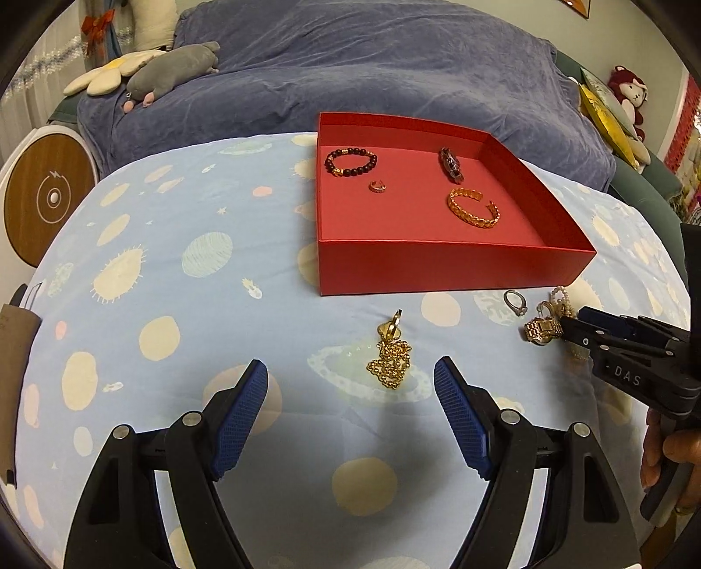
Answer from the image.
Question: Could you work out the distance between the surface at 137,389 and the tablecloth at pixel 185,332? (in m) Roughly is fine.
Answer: 0.05 m.

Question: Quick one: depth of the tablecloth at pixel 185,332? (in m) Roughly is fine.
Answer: 0.16 m.

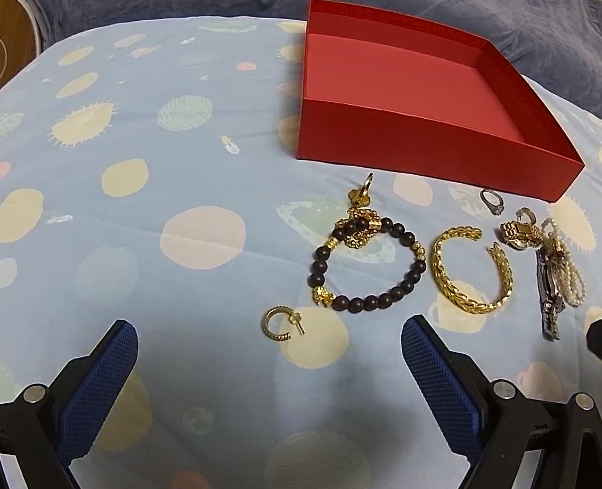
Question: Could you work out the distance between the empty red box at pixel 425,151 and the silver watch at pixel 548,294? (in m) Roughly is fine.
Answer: 0.13 m.

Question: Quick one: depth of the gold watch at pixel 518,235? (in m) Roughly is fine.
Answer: 0.20 m.

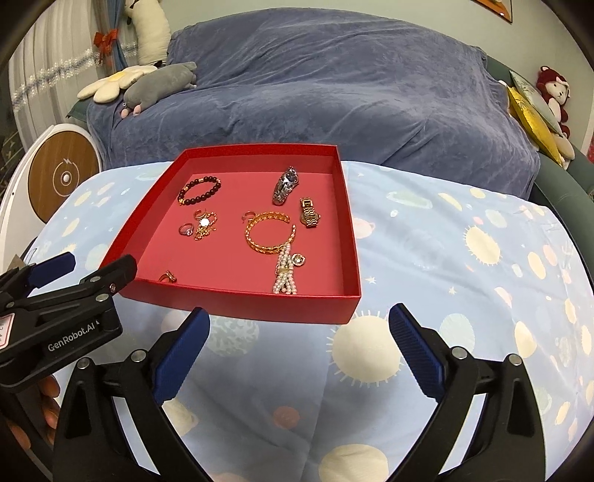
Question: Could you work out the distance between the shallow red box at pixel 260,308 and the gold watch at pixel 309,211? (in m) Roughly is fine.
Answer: 0.13 m.

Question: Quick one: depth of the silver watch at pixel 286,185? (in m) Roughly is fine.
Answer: 0.30 m.

